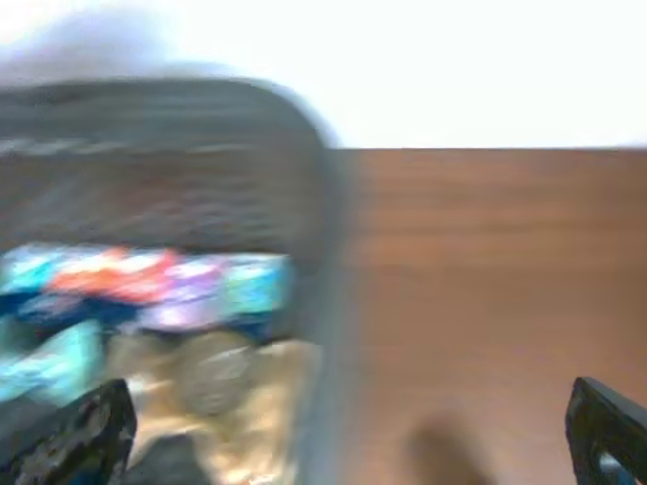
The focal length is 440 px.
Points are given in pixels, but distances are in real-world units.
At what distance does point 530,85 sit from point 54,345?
50.5 centimetres

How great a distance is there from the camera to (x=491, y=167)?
50.7cm

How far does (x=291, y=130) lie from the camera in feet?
1.672

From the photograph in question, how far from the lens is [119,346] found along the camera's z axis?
45.3cm

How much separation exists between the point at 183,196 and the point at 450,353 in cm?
36.0

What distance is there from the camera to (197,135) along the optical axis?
1.739 ft

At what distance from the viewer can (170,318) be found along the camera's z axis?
15.92 inches

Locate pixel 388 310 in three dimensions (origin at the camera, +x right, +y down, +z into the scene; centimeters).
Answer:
(7.1, 7.3, 46.9)

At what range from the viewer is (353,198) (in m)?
0.516

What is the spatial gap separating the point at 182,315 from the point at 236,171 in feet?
0.692

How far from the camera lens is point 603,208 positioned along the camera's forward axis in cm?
47.4

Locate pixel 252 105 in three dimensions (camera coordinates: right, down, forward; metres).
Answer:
(-0.074, -0.145, 0.468)

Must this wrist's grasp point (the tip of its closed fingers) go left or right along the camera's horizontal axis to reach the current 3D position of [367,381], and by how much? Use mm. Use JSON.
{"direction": "right", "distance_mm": 39}

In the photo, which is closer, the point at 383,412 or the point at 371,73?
the point at 371,73

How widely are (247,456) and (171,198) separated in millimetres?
306

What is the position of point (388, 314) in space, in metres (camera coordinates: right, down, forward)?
(0.071, 0.077, 0.467)

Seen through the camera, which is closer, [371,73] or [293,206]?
[371,73]

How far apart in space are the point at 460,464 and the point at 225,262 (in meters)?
0.297

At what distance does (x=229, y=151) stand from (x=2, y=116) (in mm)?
267

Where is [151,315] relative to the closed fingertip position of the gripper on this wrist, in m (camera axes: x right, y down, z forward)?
(-0.162, 0.032, 0.314)

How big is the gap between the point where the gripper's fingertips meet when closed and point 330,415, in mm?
363

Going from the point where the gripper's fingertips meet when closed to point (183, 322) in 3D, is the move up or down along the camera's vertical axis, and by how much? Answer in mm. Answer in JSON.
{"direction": "down", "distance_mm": 37}

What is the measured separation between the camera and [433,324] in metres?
0.458

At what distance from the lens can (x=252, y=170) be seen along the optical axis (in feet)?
1.789

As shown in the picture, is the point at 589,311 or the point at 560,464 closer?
the point at 560,464
